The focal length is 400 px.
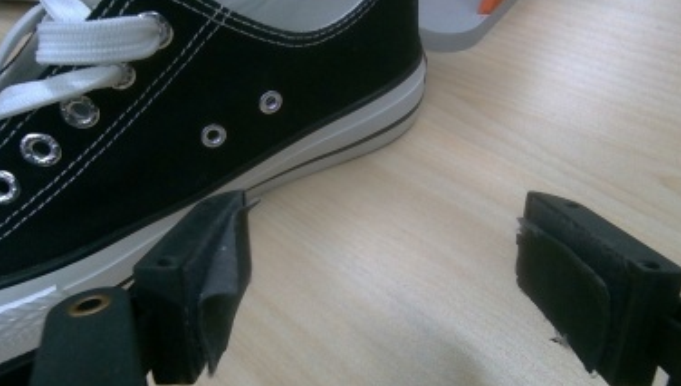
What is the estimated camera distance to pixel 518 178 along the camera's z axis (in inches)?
6.88

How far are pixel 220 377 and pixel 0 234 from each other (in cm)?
8.2

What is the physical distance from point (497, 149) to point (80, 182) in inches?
6.63

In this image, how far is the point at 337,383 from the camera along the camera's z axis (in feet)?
0.44

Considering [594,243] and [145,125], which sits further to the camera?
[145,125]

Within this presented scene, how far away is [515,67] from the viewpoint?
0.22 m

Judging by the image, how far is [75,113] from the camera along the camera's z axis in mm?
117

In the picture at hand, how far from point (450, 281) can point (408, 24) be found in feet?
0.34

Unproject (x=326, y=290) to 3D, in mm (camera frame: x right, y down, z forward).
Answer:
(-5, 38, 152)

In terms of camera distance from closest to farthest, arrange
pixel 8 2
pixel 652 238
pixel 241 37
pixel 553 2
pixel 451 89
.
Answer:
pixel 241 37
pixel 652 238
pixel 451 89
pixel 553 2
pixel 8 2

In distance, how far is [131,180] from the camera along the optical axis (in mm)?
130

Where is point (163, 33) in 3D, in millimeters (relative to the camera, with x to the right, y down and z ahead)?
(-51, -46, 113)

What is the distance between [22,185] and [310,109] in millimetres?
95

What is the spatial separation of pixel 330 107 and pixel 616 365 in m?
0.12

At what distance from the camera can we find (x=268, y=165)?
15.8 cm

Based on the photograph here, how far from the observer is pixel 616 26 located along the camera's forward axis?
0.23 metres

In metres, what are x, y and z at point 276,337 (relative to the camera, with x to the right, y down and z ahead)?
(-0.023, 0.052, 0.143)

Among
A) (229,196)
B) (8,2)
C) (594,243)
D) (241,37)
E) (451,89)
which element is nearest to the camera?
(594,243)

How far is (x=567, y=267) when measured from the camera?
0.256ft

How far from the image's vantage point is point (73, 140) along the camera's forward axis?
120mm

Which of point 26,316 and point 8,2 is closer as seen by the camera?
point 26,316

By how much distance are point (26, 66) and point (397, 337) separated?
146 mm
